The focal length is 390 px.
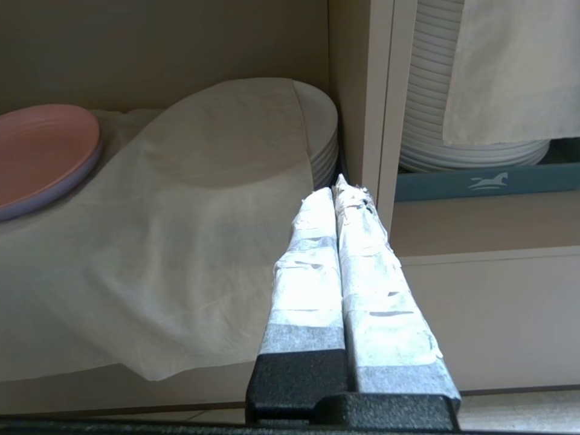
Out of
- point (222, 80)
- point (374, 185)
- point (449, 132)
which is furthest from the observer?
point (222, 80)

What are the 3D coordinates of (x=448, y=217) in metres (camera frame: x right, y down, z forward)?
(0.177, -0.001, 0.428)

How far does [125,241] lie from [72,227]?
52mm

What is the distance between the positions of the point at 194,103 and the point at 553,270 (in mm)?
471

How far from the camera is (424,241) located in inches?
16.02

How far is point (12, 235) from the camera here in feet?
1.235

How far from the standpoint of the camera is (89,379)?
0.601 meters

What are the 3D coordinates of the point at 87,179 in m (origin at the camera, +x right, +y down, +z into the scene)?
(-0.214, -0.040, 0.421)

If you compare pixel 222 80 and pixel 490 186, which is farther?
pixel 222 80

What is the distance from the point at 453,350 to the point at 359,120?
363 millimetres

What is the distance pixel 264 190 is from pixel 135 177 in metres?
0.143

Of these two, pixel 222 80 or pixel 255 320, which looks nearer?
pixel 255 320

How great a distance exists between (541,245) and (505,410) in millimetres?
382

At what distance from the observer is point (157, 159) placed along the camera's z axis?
1.418ft

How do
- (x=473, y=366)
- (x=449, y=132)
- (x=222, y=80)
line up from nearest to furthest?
(x=449, y=132)
(x=473, y=366)
(x=222, y=80)

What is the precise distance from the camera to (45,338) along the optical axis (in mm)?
428

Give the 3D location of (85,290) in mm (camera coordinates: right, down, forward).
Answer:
(-202, 72, 392)

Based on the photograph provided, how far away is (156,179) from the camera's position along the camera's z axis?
0.410 metres

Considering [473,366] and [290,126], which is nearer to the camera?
[290,126]

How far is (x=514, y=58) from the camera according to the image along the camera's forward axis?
1.128ft

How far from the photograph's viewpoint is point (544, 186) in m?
0.433

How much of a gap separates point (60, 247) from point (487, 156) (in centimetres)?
44.5

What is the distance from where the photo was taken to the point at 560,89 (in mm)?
362
